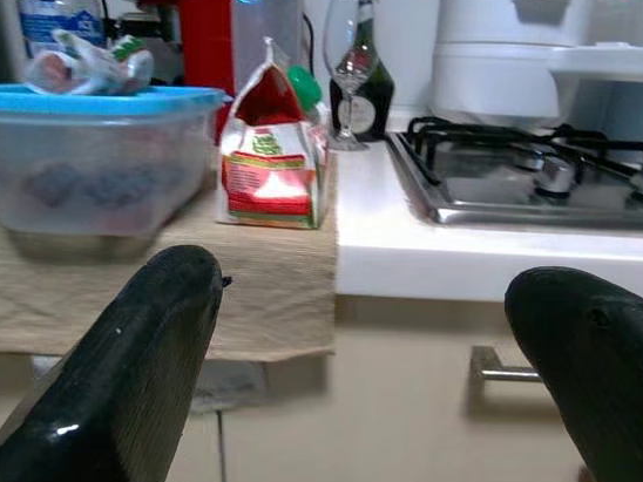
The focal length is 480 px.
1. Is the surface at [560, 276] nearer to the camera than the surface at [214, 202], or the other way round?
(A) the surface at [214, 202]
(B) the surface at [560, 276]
B
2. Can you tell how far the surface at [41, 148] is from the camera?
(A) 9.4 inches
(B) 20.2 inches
A
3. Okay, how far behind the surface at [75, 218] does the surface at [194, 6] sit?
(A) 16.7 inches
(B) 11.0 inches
B
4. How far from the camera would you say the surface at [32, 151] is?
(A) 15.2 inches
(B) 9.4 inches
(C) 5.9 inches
B
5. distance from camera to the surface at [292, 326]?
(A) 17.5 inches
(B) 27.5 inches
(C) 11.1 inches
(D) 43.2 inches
C
